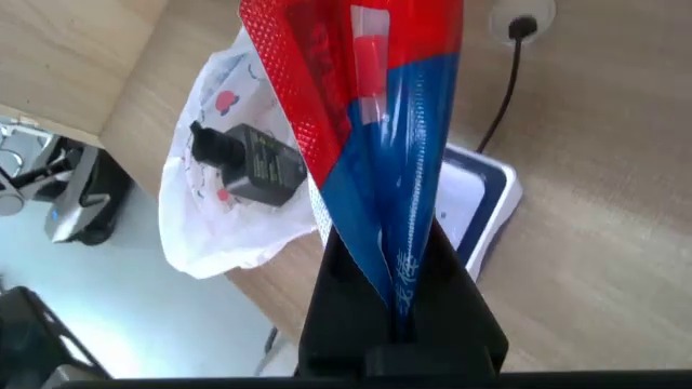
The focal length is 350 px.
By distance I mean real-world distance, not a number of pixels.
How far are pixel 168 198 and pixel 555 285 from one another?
1.170 ft

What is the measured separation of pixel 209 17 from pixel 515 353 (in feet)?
2.03

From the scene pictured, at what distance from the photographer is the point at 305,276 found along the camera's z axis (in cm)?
37.7

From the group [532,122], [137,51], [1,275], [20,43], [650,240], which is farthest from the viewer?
[1,275]

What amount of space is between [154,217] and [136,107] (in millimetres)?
1195

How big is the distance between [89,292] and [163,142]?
163.3 cm

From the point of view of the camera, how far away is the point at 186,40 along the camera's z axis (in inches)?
22.99

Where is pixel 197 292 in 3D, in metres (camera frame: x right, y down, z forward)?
(-0.598, 0.410, 1.415)

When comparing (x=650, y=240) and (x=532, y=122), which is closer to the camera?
(x=650, y=240)

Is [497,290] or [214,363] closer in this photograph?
[497,290]

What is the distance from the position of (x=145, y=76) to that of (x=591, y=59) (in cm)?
65.0

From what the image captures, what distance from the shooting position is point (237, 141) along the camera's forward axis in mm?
334

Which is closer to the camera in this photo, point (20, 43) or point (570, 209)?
point (570, 209)

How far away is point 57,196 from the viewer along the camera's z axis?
65.22 inches

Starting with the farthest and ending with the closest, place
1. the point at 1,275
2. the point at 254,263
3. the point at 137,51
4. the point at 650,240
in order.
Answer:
the point at 1,275 → the point at 137,51 → the point at 254,263 → the point at 650,240

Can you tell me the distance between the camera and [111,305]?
1621 mm

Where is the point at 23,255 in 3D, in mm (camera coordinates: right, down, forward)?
(-1924, 390, 2084)

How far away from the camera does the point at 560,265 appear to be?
27.8cm

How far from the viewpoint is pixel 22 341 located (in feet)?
1.57

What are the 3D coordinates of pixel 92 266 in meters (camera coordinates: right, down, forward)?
(-1.273, 0.382, 1.757)

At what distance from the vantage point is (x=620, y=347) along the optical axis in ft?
0.82

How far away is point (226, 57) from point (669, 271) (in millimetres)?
455

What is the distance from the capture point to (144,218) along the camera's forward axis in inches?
65.66
